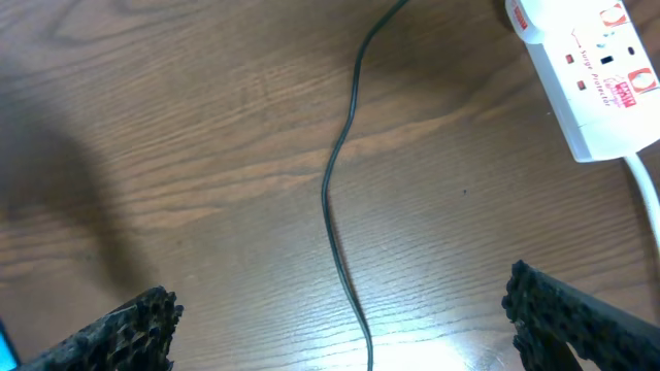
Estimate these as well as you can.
The white adapter at (579, 34) sits 28.6 centimeters from the gripper's fingertips.
